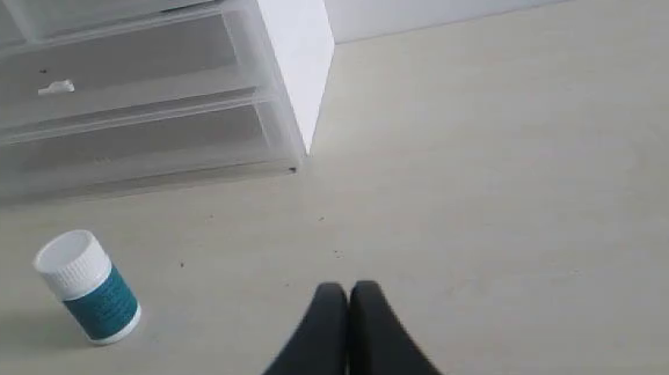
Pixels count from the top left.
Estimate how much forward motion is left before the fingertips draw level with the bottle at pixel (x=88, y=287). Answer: 200 mm.
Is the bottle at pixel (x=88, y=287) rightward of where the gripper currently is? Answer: No.
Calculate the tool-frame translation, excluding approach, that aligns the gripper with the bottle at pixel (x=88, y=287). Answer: 156 mm left, 115 mm down.
